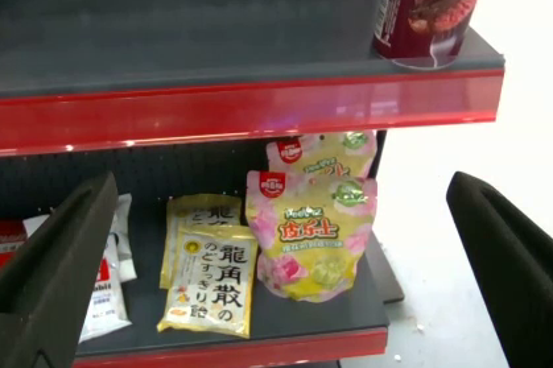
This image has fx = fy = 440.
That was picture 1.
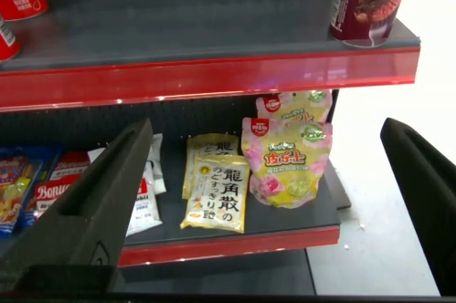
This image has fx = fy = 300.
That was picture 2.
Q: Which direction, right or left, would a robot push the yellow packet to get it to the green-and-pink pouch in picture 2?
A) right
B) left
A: A
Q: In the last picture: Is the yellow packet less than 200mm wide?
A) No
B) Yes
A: B
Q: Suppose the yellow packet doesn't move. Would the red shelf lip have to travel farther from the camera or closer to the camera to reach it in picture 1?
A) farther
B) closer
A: A
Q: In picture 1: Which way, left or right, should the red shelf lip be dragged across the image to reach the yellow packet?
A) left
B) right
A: B
